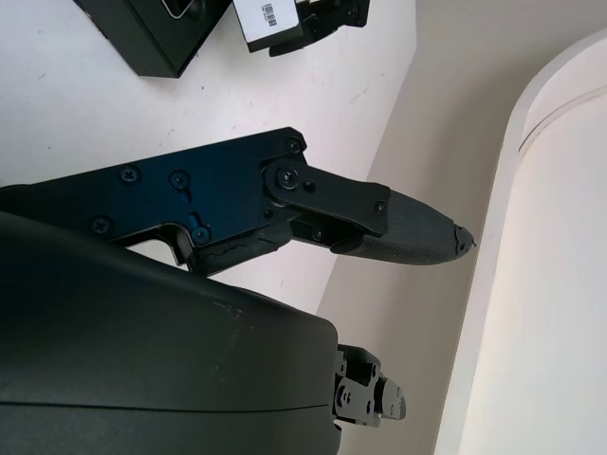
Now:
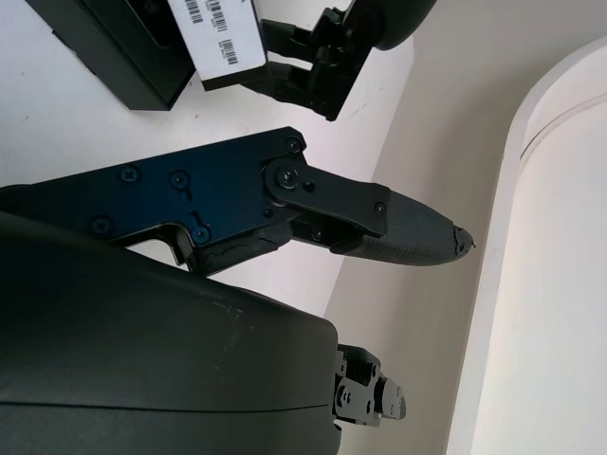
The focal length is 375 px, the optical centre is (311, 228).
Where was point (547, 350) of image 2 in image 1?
[539, 336]
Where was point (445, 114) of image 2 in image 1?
[446, 103]
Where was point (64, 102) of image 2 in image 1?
[76, 64]
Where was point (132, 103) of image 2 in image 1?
[141, 70]
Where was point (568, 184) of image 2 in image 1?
[565, 175]
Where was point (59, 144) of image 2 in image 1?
[70, 105]
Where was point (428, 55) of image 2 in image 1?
[430, 43]
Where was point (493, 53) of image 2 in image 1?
[496, 43]
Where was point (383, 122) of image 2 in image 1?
[384, 109]
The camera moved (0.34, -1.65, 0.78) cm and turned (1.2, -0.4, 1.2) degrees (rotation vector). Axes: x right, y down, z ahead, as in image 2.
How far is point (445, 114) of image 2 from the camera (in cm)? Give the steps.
In image 1: (446, 103)
Lens distortion: small
Corrected for the turn = (446, 103) rotated by (-1.2, 0.4, -1.2) degrees = (445, 109)
Parallax in y = 109 - 114 = -5 px, too small to triangulate
Depth by eye ≈ 96.4 cm
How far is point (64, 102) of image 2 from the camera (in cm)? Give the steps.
In image 1: (76, 64)
Lens distortion: small
Corrected for the turn = (76, 64) rotated by (-1.2, 0.4, -1.2) degrees = (78, 79)
Parallax in y = 79 - 102 = -23 px
Pixels from centre = 79 - 228 = -149 px
Depth = (focal length · move down - pixels from centre · move ahead) / parallax = (375 · (-1.65) - (-149) · 0.78) / (-23) = (-618.75 - (-116.22)) / (-23) = -502.53 / (-23) = 21.8 cm
